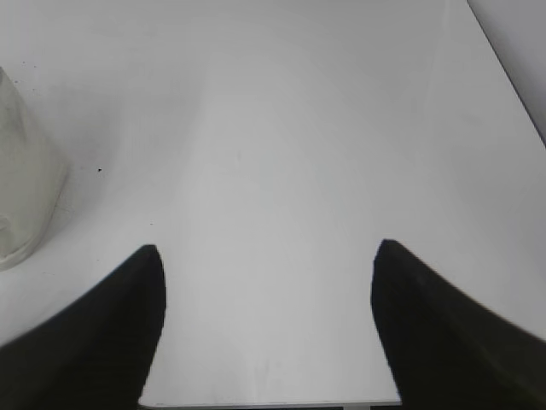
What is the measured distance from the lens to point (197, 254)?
37.0 centimetres

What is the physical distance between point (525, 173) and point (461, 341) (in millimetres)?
405

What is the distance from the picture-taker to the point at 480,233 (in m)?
0.378

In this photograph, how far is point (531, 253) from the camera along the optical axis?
367 millimetres

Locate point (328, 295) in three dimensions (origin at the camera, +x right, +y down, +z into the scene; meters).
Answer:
(0.045, 0.088, 0.346)

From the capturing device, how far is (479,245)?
1.217 ft

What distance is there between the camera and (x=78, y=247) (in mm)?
376

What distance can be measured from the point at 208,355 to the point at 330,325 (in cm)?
9.7

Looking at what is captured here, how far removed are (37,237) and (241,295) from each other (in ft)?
0.616

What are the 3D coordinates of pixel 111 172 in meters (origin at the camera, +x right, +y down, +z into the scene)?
(-0.165, -0.018, 0.425)

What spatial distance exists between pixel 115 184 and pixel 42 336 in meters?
0.362

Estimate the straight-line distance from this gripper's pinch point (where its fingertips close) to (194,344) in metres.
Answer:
0.234

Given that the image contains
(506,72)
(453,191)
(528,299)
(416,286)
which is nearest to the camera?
(416,286)

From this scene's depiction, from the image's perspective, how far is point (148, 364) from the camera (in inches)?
4.23

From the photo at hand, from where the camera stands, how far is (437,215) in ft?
1.277

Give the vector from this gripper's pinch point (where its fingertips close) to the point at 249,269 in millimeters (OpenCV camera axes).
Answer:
(-21, 44, 240)

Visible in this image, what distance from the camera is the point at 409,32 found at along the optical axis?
0.550 metres

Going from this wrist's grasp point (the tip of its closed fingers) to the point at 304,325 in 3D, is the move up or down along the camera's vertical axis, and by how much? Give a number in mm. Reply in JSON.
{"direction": "down", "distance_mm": 82}

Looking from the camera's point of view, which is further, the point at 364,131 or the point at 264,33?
the point at 264,33

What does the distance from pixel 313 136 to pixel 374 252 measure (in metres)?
0.145

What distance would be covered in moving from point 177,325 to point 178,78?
0.298m

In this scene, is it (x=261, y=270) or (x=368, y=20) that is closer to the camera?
(x=261, y=270)

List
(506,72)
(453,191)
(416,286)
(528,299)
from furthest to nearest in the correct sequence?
(506,72)
(453,191)
(528,299)
(416,286)

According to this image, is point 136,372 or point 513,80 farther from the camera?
point 513,80

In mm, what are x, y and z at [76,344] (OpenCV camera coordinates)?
(-34, 26, 72)

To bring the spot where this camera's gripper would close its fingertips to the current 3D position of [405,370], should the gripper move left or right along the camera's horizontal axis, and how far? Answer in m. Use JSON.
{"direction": "right", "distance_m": 0.032}

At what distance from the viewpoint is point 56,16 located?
58.2 cm
